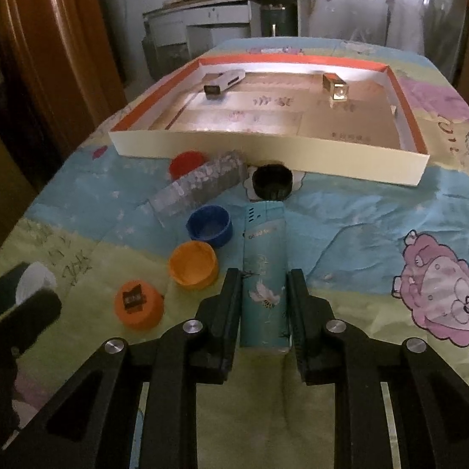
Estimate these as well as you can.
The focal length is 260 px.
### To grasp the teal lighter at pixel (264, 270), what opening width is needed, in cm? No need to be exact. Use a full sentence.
A grasp on the teal lighter at pixel (264, 270) requires a jaw opening of about 2 cm.

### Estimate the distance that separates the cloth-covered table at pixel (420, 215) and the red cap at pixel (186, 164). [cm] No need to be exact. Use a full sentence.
The actual distance between the cloth-covered table at pixel (420, 215) and the red cap at pixel (186, 164) is close to 19 cm.

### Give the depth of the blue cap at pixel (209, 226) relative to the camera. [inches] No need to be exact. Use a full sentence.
The blue cap at pixel (209, 226) has a depth from the camera of 7 in.

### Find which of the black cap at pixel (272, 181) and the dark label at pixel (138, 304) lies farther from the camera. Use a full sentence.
Measured from the camera, the farther of the black cap at pixel (272, 181) and the dark label at pixel (138, 304) is the black cap.

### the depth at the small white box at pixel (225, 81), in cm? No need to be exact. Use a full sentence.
In camera coordinates, the small white box at pixel (225, 81) has a depth of 32 cm.

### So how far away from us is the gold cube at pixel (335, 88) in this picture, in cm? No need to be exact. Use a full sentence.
Looking through the camera, the gold cube at pixel (335, 88) is about 28 cm away.

